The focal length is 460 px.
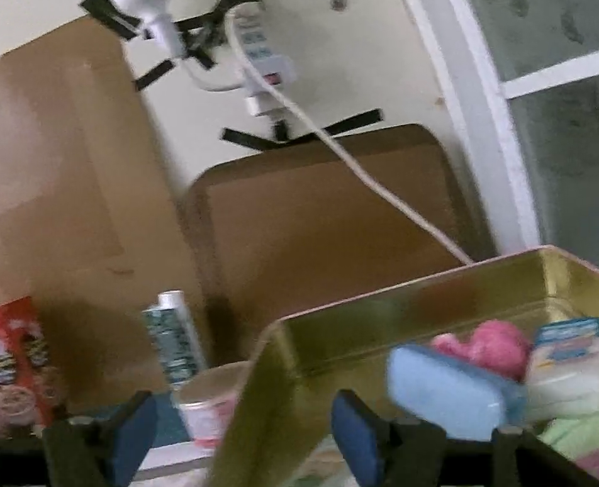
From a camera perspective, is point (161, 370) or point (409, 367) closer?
point (409, 367)

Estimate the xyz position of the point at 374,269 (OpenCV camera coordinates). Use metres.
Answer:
(0.098, 0.033, 0.598)

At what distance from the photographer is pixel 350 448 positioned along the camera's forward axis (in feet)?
0.34

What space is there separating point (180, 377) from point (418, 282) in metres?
0.31

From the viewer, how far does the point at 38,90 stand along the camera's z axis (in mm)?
566

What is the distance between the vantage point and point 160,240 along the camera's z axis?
0.60 m

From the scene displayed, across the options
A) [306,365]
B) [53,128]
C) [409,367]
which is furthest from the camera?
[53,128]

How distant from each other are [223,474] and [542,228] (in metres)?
0.55

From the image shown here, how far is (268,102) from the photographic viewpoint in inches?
22.94

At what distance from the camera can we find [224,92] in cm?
60.7

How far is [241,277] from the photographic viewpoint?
60.4 centimetres

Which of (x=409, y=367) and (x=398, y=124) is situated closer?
(x=409, y=367)

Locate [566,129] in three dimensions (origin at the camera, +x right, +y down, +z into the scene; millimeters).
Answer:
(316, -137, 470)

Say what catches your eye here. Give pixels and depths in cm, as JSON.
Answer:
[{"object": "blue pouch", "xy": [446, 397], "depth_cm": 27.9}, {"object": "green cloth", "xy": [582, 428], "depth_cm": 23.1}]

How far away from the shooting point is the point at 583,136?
44.5 cm

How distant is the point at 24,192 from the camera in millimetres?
577

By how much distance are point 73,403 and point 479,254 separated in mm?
623

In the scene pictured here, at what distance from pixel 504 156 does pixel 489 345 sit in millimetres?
394
